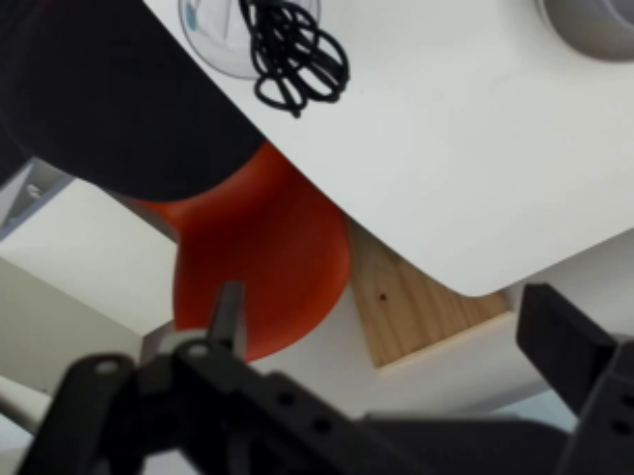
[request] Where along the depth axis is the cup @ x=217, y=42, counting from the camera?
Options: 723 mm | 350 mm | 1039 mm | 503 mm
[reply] 503 mm
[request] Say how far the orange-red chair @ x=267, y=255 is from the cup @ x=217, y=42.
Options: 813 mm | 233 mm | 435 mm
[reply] 435 mm
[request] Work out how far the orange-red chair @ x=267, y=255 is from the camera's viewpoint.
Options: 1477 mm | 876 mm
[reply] 876 mm
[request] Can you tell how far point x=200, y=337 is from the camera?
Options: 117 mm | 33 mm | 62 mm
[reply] 117 mm
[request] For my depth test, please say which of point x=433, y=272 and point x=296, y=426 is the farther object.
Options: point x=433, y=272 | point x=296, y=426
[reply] point x=433, y=272
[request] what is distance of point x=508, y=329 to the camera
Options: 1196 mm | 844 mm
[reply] 844 mm
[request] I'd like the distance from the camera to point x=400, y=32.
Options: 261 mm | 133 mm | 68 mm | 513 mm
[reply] 513 mm
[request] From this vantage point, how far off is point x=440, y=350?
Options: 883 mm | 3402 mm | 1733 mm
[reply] 883 mm
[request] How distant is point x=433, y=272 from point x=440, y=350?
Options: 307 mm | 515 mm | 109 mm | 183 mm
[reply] 183 mm
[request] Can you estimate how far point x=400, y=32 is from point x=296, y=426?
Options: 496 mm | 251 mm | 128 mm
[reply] 496 mm
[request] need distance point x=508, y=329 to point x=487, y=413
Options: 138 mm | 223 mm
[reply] 138 mm
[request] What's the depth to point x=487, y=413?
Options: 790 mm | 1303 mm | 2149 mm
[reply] 790 mm
